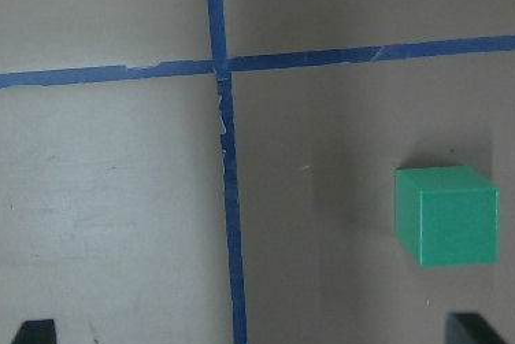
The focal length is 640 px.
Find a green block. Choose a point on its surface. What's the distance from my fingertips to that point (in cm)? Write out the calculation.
Where the fingertips would meet: pixel (246, 330), depth ≈ 16.0 cm
Green block: pixel (447, 206), depth ≈ 38.4 cm
Ahead = object depth − fingertip depth = 38.4 − 16.0 = 22.4 cm
Right of the fingertips ≈ 13.9 cm
Down from the fingertips ≈ 0.5 cm
Straight-line distance = √(ahead² + right² + down²) = √(22.4² + 13.9² + 0.5²) = 26.4 cm
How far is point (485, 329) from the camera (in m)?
0.134
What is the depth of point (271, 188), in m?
0.434
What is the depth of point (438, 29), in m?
0.415
